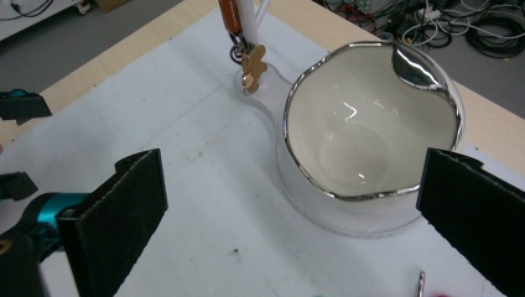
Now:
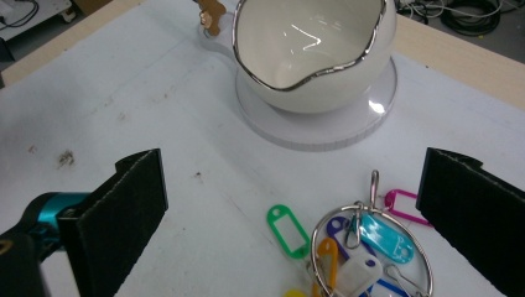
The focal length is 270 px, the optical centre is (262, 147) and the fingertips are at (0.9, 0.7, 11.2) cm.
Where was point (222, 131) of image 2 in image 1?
[260, 203]
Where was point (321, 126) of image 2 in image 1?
[367, 217]
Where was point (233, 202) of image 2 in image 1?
[272, 288]
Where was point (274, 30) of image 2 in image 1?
[323, 106]
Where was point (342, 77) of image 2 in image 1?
[404, 196]
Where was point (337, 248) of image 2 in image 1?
out of view
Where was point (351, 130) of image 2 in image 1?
[397, 223]
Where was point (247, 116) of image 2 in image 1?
[286, 191]
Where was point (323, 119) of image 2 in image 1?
[371, 214]
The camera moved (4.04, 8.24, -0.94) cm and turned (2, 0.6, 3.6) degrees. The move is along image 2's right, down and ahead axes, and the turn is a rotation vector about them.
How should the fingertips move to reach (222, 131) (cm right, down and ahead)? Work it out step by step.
Match in image 1: (260, 203)
Lens distortion: small
Without the rotation = (260, 203) rotated by (-2, -0.6, -3.6) degrees = (261, 213)
Shift in y = 213 - 131 = 82 px
Pixels from centre = 213 - 147 = 66 px
Depth = (focal length · move down - pixels from centre · move ahead) / shift = (270 · 8.24 - 66 · (-0.94)) / 82 = (2224.8 - (-62.04)) / 82 = 2286.84 / 82 = 27.9 cm
Right of the camera = (x - centre x) · depth / focal length = (222 - 262) · 27.9 / 270 = -4.1 cm
Down from the camera = (y - centre y) · depth / focal length = (131 - 147) · 27.9 / 270 = -1.7 cm
Offset = (right, down, depth) - fingertips = (-4.1, -1.7, 27.9) - (0.9, 0.7, 11.2) = (-5.0, -2.4, 16.7) cm
Would the fingertips close on that exact spot? no
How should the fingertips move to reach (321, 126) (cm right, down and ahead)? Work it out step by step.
Match in image 1: (367, 217)
Lens distortion: small
Without the rotation = (367, 217) rotated by (-2, -0.6, -3.6) degrees = (369, 220)
Shift in y = 220 - 126 = 94 px
Pixels from centre = 220 - 147 = 73 px
Depth = (focal length · move down - pixels from centre · move ahead) / shift = (270 · 8.24 - 73 · (-0.94)) / 94 = (2224.8 - (-68.62)) / 94 = 2293.42 / 94 = 24.4 cm
Right of the camera = (x - centre x) · depth / focal length = (321 - 262) · 24.4 / 270 = 5.3 cm
Down from the camera = (y - centre y) · depth / focal length = (126 - 147) · 24.4 / 270 = -1.9 cm
Offset = (right, down, depth) - fingertips = (5.3, -1.9, 24.4) - (0.9, 0.7, 11.2) = (4.4, -2.6, 13.2) cm
Would the fingertips close on that exact spot? no
